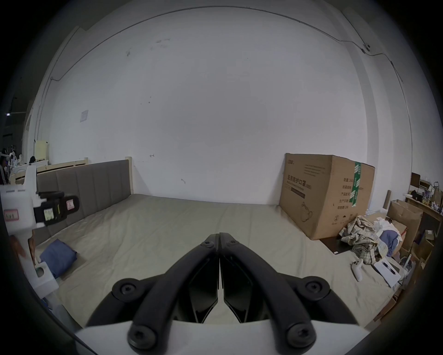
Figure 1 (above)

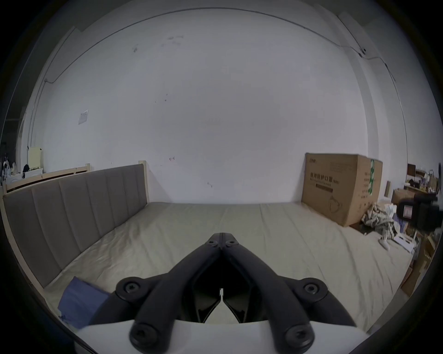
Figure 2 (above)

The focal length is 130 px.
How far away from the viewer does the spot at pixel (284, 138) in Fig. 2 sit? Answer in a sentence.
It's about 106.2 cm away.
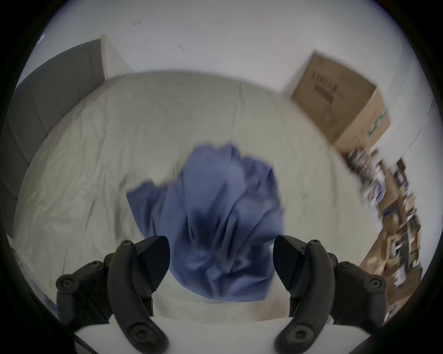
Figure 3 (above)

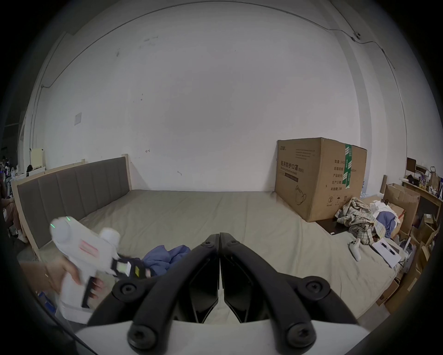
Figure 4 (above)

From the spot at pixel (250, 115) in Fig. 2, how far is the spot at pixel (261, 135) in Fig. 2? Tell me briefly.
Around 19.6 cm.
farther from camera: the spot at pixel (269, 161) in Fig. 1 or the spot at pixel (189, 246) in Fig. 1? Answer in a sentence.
The spot at pixel (269, 161) in Fig. 1 is further away.
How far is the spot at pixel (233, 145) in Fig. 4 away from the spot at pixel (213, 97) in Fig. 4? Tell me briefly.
Just about 48.3 cm.
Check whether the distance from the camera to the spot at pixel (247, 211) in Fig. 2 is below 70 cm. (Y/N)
N.
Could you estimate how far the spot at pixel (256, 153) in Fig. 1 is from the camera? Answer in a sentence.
That's 110.1 cm.
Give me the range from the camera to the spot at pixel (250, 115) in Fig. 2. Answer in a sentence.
That's 102.1 cm.
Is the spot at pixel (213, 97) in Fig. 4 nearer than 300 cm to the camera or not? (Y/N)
Y.
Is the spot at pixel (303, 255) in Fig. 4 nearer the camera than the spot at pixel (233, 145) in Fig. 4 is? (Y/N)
Y.
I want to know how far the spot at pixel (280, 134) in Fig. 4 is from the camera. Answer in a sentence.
That's 110.1 cm.
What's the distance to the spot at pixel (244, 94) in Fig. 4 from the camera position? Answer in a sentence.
I'd say 101.6 cm.
